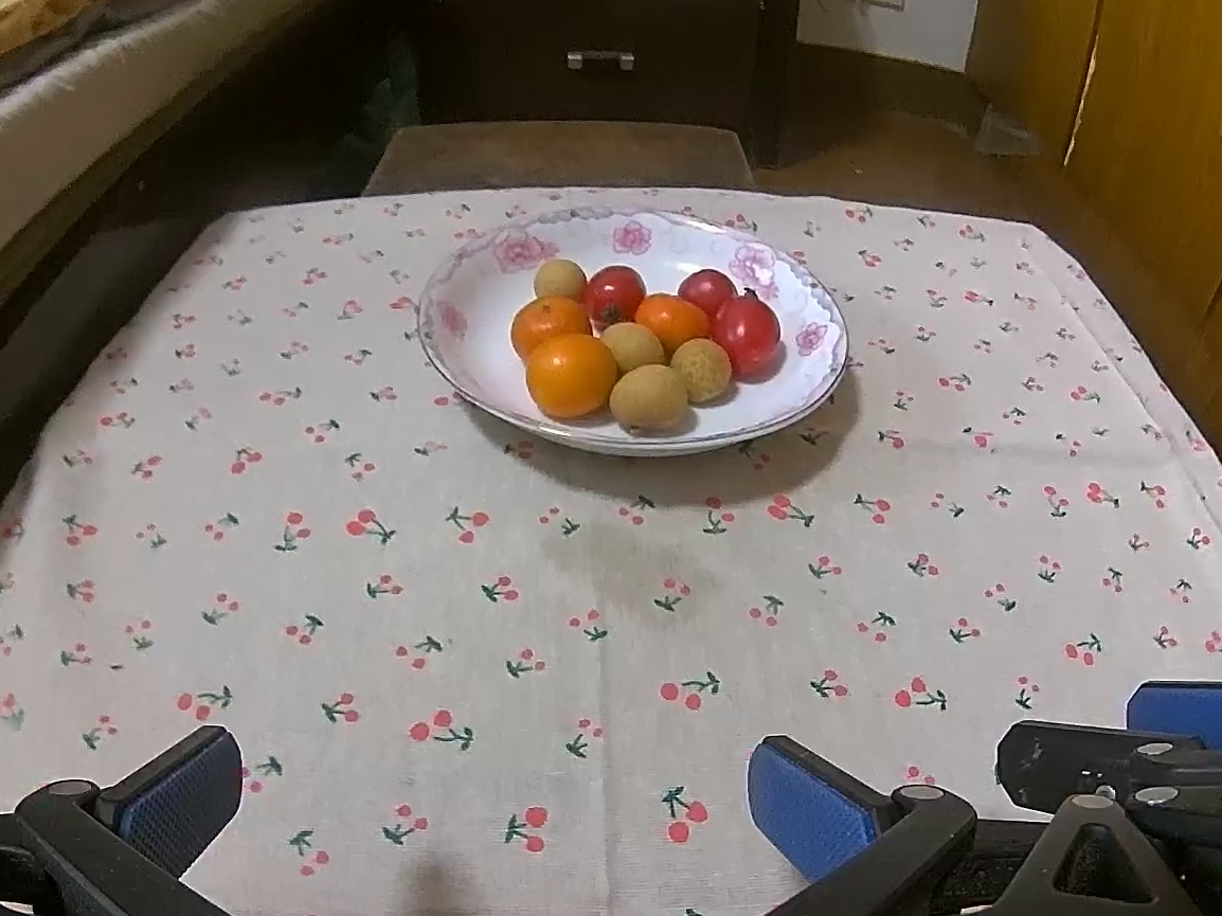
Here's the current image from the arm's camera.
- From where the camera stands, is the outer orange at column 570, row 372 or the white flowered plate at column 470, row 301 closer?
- the outer orange
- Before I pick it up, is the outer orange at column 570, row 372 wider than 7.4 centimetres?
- nope
